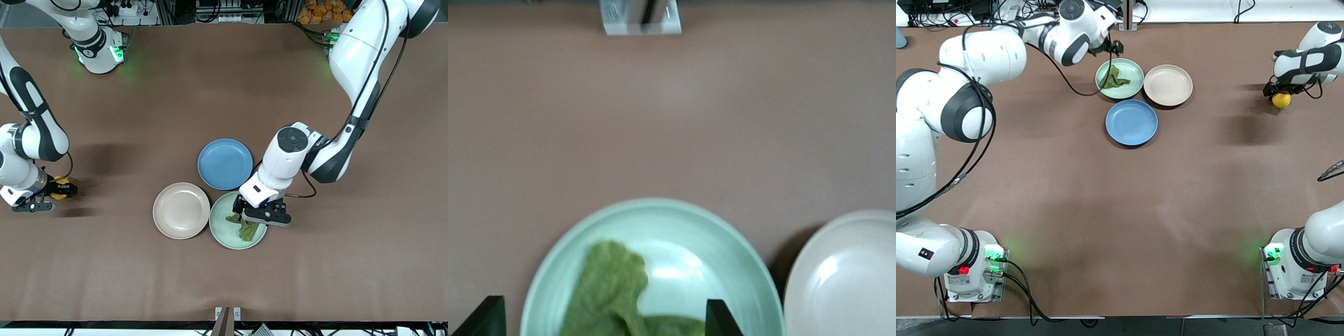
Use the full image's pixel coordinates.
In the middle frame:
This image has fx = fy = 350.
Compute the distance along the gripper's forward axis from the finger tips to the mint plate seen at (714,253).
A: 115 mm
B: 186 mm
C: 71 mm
A
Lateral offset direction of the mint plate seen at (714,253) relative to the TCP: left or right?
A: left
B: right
B
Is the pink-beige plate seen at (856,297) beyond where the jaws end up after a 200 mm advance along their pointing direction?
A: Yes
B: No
B
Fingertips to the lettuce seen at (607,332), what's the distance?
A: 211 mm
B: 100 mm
B
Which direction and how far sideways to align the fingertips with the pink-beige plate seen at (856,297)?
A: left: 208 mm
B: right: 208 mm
B
